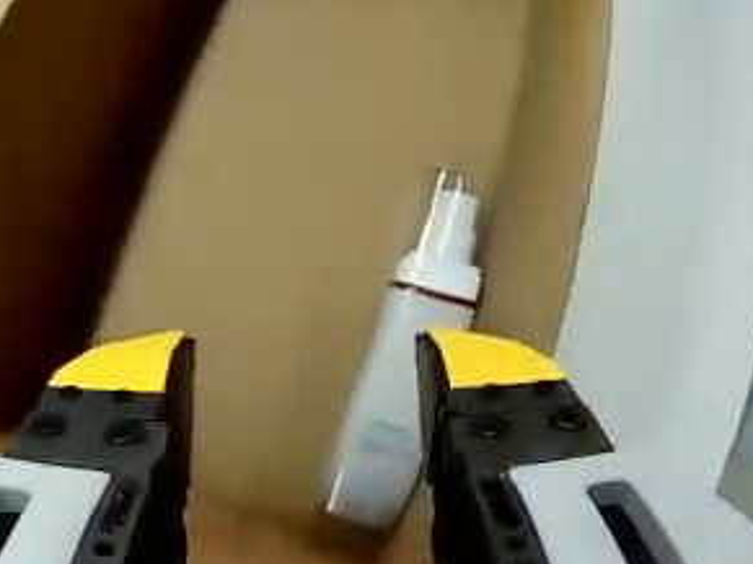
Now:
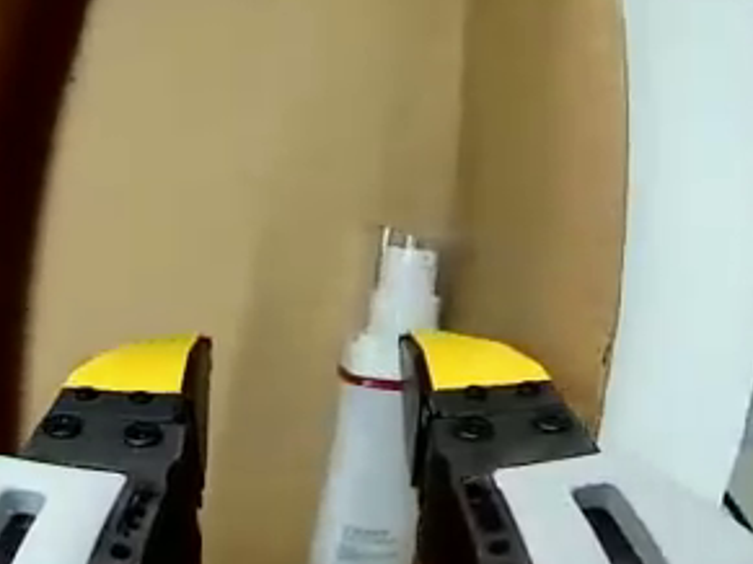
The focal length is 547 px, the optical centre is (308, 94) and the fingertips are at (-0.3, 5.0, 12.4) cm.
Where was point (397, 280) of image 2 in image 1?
[444, 216]
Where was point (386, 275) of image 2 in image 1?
[437, 211]
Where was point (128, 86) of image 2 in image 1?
[250, 60]
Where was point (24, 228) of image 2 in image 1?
[144, 162]
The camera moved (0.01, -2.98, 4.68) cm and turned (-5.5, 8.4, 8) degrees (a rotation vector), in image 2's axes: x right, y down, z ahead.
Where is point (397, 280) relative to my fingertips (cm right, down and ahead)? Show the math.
In image 1: (444, 216)
Lens distortion: small
Corrected for the turn = (444, 216) rotated by (5.5, -8.4, -8) degrees = (371, 146)
Disparity in y = 146 - 280 = -134 px
Pixels from centre = 146 - 94 = 52 px
Depth = (focal length * move down - pixels from centre * move ahead) / disparity = (547 * (-2.98) - 52 * 4.68) / (-134) = (-1630.06 - 243.36) / (-134) = -1873.42 / (-134) = 14.0 cm
Right of the camera ~ 2.4 cm
Down from the camera ~ 5.0 cm
Offset = (right, down, depth) - fingertips = (2.4, 5.0, 14.0) - (-0.3, 5.0, 12.4) = (2.7, 0.0, 1.6) cm
Would the fingertips close on that exact spot? no
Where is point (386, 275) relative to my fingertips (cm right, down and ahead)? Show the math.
In image 1: (437, 211)
Lens distortion: small
Corrected for the turn = (437, 211) rotated by (5.5, -8.4, -8) degrees = (364, 142)
Disparity in y = 142 - 275 = -133 px
Pixels from centre = 142 - 94 = 48 px
Depth = (focal length * move down - pixels from centre * move ahead) / disparity = (547 * (-2.98) - 48 * 4.68) / (-133) = (-1630.06 - 224.64) / (-133) = -1854.7 / (-133) = 13.9 cm
Right of the camera ~ 2.1 cm
Down from the camera ~ 4.9 cm
Offset = (right, down, depth) - fingertips = (2.1, 4.9, 13.9) - (-0.3, 5.0, 12.4) = (2.4, -0.1, 1.5) cm
Would the fingertips close on that exact spot? no
